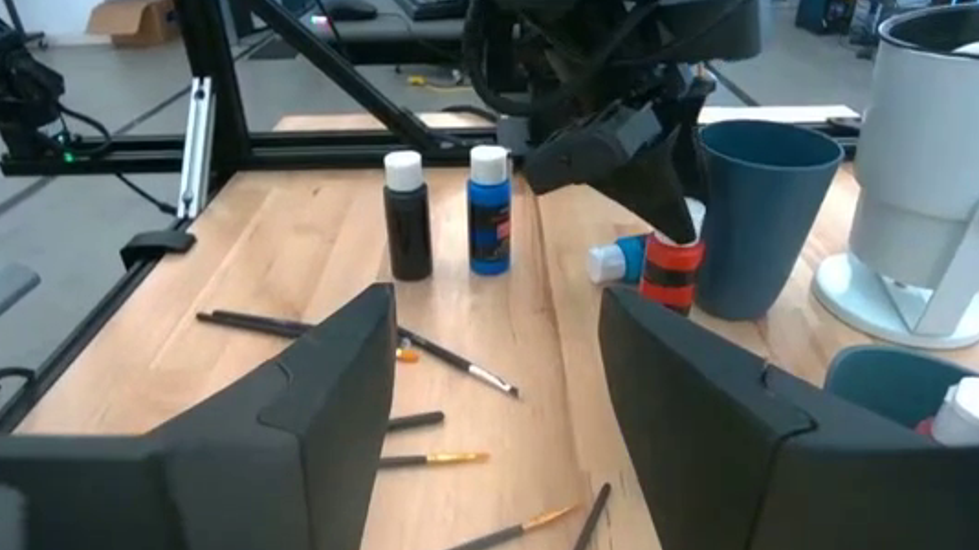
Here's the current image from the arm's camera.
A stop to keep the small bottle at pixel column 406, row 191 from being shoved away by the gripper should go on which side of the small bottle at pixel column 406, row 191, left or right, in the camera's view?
left

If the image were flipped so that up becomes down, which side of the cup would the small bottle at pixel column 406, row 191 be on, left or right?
left

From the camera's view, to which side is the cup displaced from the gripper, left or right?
right

